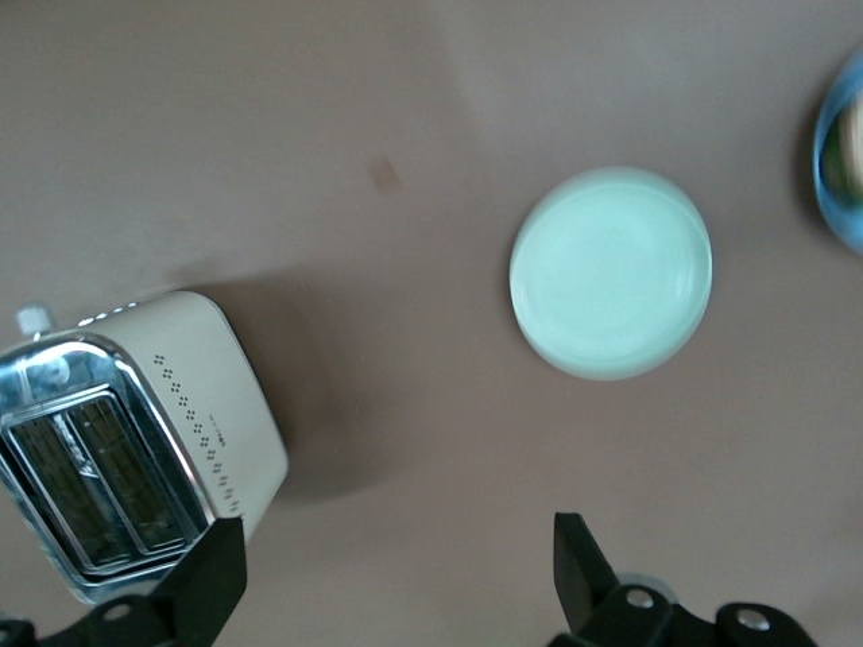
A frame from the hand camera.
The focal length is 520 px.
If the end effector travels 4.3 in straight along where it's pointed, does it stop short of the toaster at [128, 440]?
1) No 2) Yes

2) Yes

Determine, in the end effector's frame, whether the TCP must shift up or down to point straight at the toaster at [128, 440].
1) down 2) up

1) down

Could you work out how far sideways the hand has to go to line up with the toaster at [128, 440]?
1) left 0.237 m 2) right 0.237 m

1) left 0.237 m

